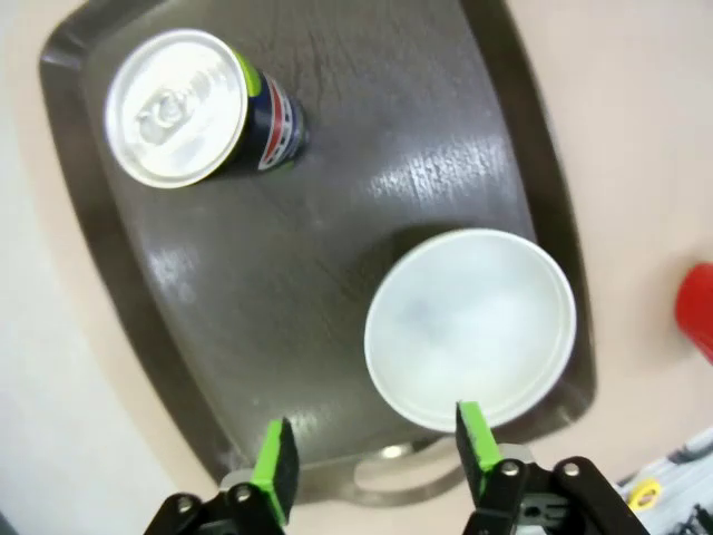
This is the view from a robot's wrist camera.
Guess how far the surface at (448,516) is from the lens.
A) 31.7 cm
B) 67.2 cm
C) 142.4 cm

A

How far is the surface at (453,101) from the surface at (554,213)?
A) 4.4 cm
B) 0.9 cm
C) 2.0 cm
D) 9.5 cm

D

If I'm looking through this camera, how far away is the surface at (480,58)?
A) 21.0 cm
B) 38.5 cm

A

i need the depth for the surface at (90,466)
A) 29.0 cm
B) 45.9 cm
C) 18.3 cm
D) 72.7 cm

A

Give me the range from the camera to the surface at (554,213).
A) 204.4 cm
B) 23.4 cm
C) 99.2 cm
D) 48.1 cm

B

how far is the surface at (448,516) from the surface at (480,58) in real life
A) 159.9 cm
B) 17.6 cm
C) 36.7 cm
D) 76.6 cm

C

